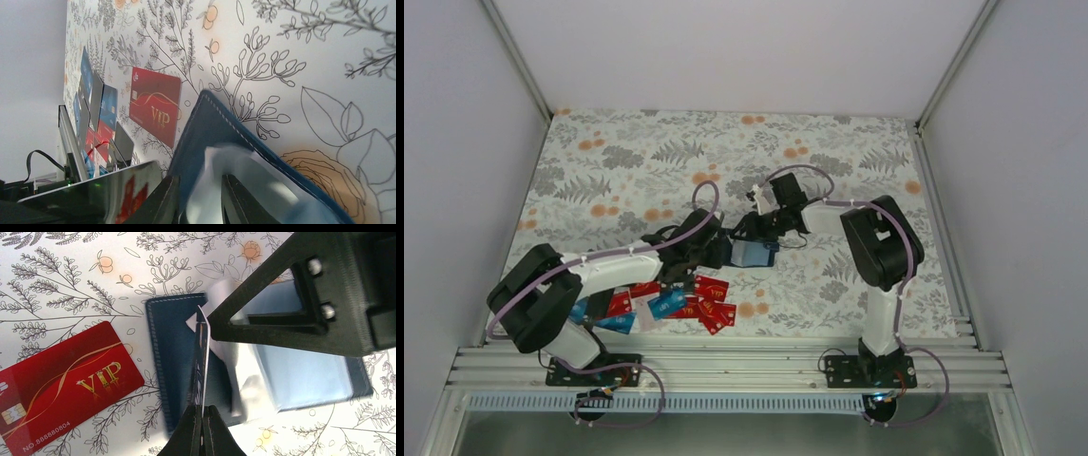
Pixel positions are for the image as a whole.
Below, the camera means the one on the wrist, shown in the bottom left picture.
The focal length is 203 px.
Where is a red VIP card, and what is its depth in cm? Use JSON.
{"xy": [70, 381], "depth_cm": 13.3}
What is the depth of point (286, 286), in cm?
15.6
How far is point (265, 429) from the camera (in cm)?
15.9
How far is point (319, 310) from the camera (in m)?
0.099
